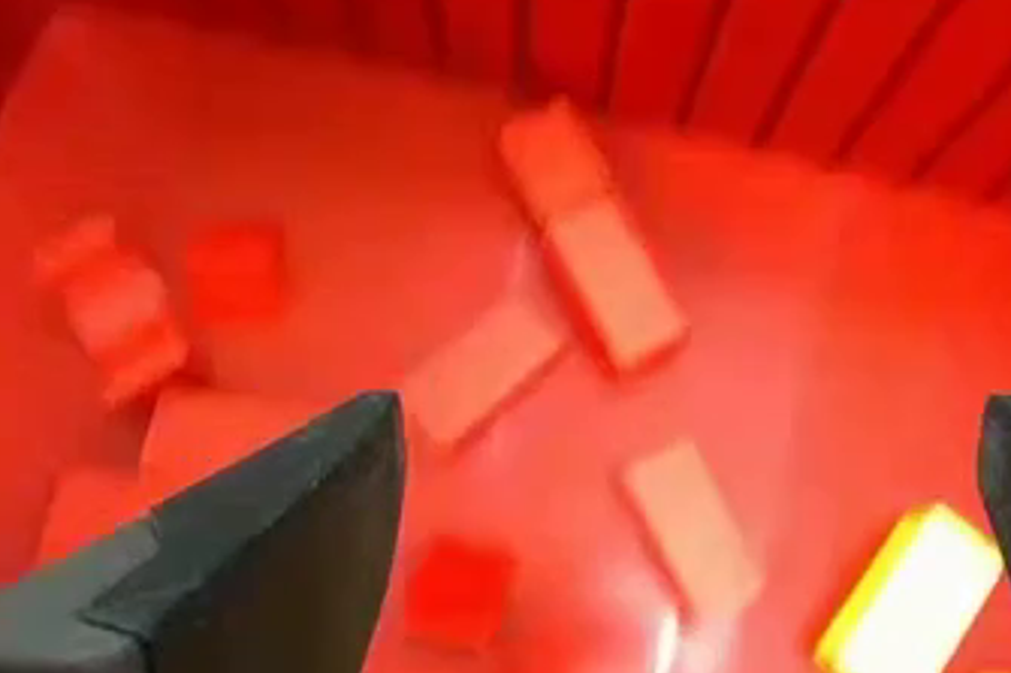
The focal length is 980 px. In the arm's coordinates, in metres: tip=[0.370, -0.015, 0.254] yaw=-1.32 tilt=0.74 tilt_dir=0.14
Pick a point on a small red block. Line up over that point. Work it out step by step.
Small red block: at (466, 571)
Going straight down, the gripper lands at: (563, 589)
Error right in the image ≈ -0.033 m
Error up in the image ≈ 0.004 m
Image right, in the arm's axes = (cos(yaw), sin(yaw)) = (cos(-1.32), sin(-1.32)) = (0.248, -0.969)
Image up, in the arm's axes = (-sin(yaw), cos(yaw)) = (0.969, 0.248)
Move = error right * image right + error up * image up = -0.033 * (0.248, -0.969) + 0.004 * (0.969, 0.248) = (-0.004, 0.033) m
New position = tip + move = (0.370, -0.015) + (-0.004, 0.033) = (0.366, 0.018) m
Length of the move = sqrt((-0.004)^2 + 0.033^2) = 0.033 m
Lined up before moving (within 0.02 m)? 0.033 >= 0.02, so no
